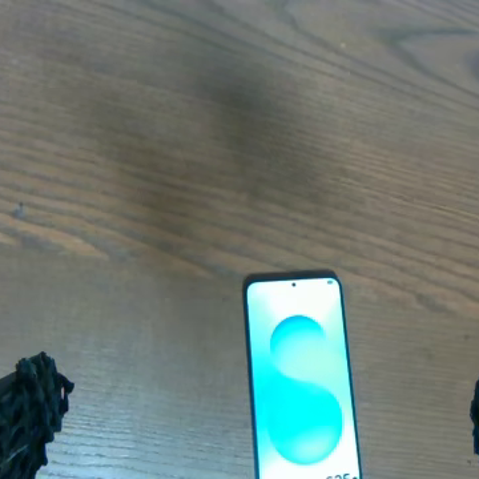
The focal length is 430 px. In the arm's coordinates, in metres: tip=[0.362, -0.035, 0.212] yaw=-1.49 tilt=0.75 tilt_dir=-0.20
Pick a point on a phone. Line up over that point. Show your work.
Phone: pixel (298, 358)
Going straight down, the gripper lands at: (188, 364)
Gap right in the image ≈ 0.079 m
Gap up in the image ≈ 0.005 m
Image right, in the arm's axes = (cos(yaw), sin(yaw)) = (cos(-1.49), sin(-1.49)) = (0.081, -0.997)
Image up, in the arm's axes = (-sin(yaw), cos(yaw)) = (0.997, 0.081)
Move = gap right · image right + gap up · image up = 0.079 · (0.081, -0.997) + 0.005 · (0.997, 0.081) = (0.011, -0.078) m
New position = tip + move = (0.362, -0.035) + (0.011, -0.078) = (0.373, -0.113) m
Length of the move = √(0.011² + (-0.078)²) = 0.079 m
Lined up to begin with (within 0.02 m)? 0.079 ≥ 0.02, so no
